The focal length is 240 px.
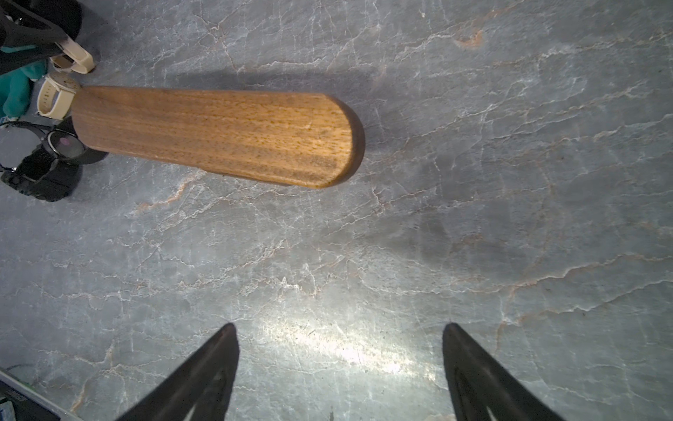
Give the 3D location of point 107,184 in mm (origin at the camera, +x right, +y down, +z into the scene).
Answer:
(-301, -24, 307)

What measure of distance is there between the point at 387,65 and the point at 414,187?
10.3 cm

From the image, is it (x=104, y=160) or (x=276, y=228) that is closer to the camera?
(x=276, y=228)

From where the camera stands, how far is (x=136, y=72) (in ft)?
1.022

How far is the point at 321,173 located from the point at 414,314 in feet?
0.415

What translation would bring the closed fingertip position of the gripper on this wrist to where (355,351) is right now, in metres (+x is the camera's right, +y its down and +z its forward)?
(0.013, 0.059, 0.095)

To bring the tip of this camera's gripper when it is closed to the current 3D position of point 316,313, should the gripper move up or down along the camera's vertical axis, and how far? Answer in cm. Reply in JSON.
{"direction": "down", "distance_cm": 3.7}

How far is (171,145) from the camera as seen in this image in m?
0.164

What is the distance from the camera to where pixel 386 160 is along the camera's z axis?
0.649 feet

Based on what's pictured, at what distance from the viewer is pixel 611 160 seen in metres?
0.153

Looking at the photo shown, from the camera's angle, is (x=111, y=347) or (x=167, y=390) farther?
(x=111, y=347)

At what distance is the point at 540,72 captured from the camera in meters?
0.170

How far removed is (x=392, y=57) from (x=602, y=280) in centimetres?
21.1

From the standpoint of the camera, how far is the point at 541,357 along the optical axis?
15.4 cm

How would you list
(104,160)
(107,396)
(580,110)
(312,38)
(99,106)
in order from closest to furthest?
1. (580,110)
2. (99,106)
3. (312,38)
4. (107,396)
5. (104,160)

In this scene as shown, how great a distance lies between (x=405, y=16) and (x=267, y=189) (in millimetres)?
189

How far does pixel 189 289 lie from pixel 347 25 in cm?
29.3

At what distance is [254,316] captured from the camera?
0.221 metres

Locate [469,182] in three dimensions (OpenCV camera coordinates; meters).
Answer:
(0.099, -0.015, 0.177)

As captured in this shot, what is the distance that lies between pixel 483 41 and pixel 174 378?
25.7cm

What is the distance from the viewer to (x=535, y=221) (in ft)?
0.533

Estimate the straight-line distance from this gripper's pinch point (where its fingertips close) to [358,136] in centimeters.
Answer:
9.0

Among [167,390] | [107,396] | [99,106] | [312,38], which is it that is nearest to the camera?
[167,390]

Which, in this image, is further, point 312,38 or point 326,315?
point 312,38

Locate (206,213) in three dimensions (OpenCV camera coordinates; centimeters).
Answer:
(-14.1, 0.8, 25.1)

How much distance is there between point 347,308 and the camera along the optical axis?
196mm

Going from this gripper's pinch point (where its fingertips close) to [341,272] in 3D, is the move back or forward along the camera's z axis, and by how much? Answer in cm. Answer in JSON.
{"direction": "forward", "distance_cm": 10.5}
